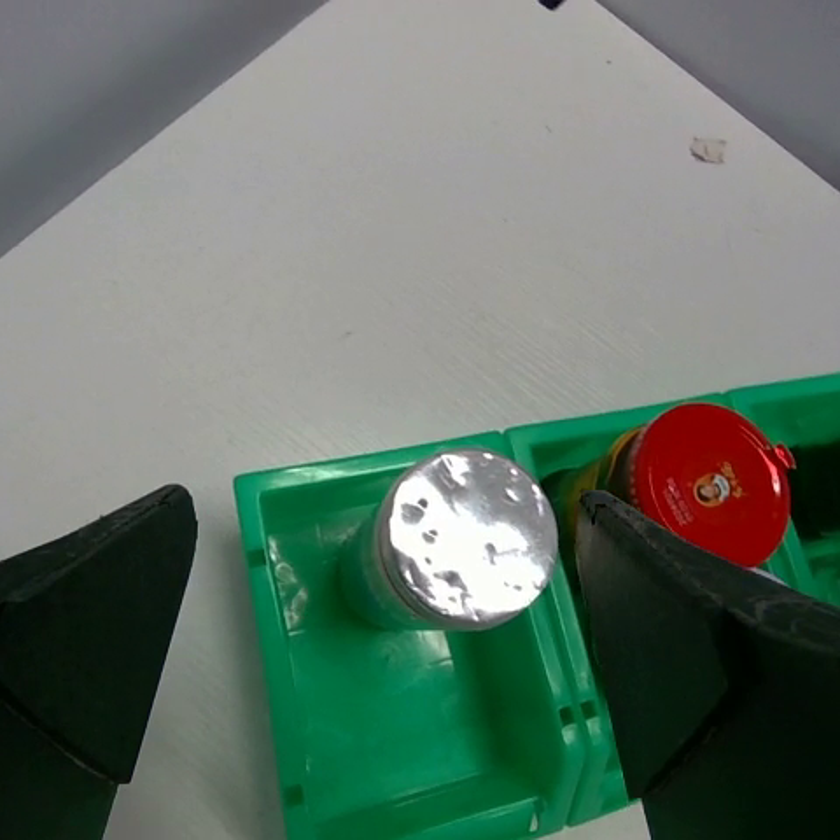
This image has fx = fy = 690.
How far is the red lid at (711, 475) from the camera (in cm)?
26.3
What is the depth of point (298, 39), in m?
0.452
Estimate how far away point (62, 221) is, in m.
0.383
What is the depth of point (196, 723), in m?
0.322
